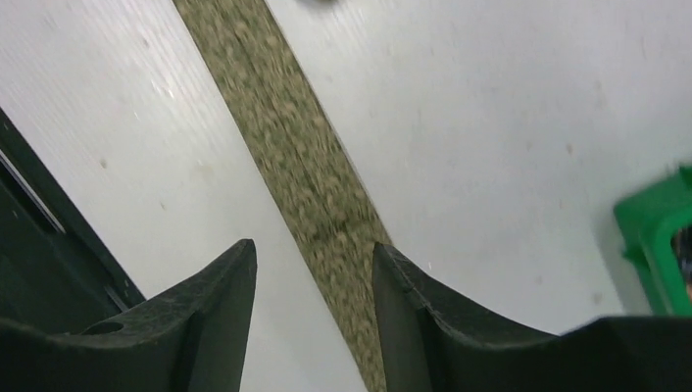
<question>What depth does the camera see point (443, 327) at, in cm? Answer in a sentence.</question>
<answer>The camera sees point (443, 327) at a depth of 7.3 centimeters.</answer>
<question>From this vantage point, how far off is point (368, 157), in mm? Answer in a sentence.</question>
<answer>From the lens, point (368, 157) is about 306 millimeters away.</answer>
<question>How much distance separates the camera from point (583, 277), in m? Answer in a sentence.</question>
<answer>Looking through the camera, point (583, 277) is about 0.348 meters away.</answer>
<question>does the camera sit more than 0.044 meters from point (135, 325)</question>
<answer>Yep</answer>
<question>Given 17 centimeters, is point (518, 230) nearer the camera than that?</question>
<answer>Nope</answer>
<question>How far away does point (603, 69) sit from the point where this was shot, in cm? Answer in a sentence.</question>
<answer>From the lens, point (603, 69) is about 29.9 centimeters away.</answer>
